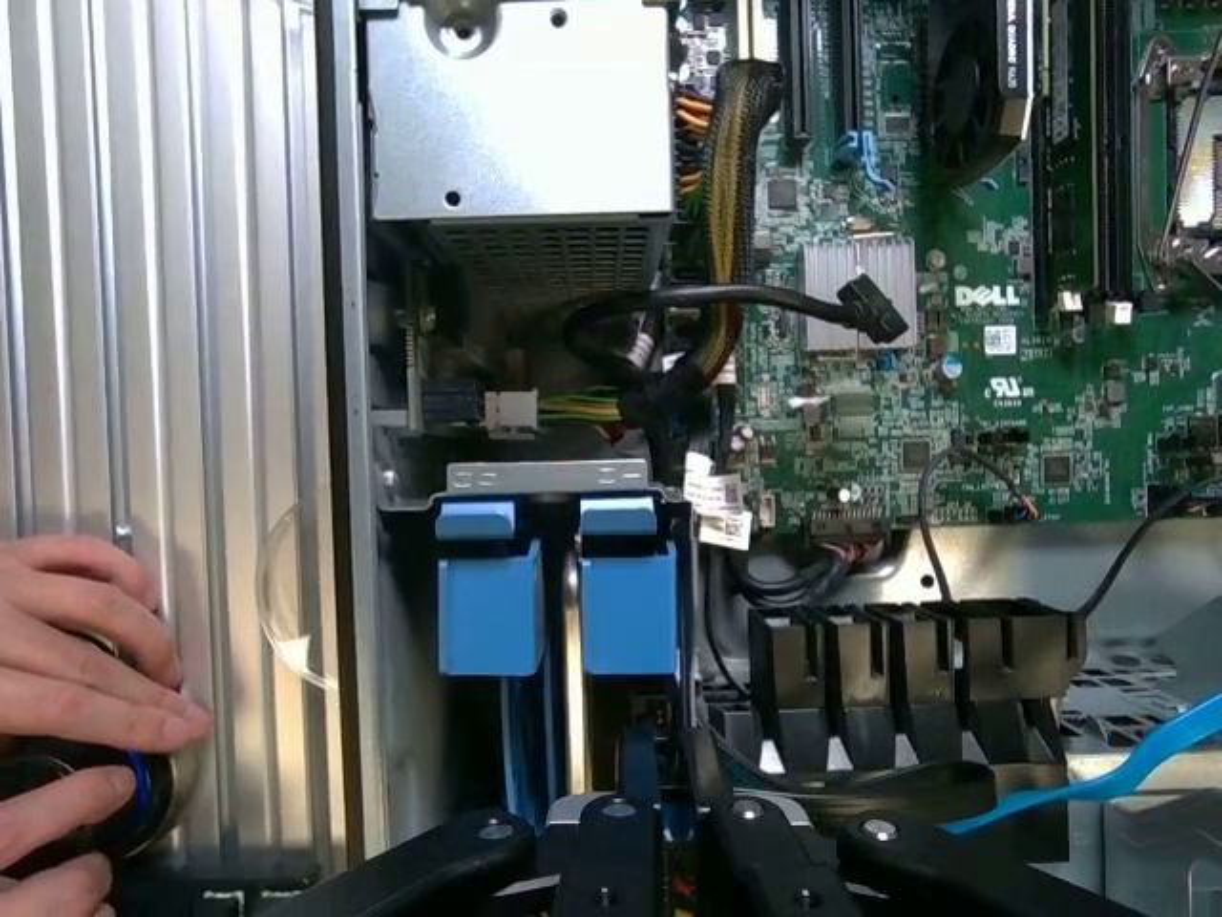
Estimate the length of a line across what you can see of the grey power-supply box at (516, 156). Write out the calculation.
Real size ≈ 6.3 cm
Endpoints: (370, 161), (670, 152)
Size in the image = √((670 − 370)² + (161 − 152)²) = 300 px
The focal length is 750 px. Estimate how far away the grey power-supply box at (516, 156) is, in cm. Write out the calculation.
Distance = focal length × real size ÷ size in the image = 750 × 6.3 ÷ 300 = 15.8 cm
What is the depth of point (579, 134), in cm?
15.7
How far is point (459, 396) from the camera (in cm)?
18.3
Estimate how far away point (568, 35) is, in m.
0.157
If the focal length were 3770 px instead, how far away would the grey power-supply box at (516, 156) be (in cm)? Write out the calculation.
Distance = focal length × real size ÷ size in the image = 3770 × 6.3 ÷ 300 = 79.2 cm
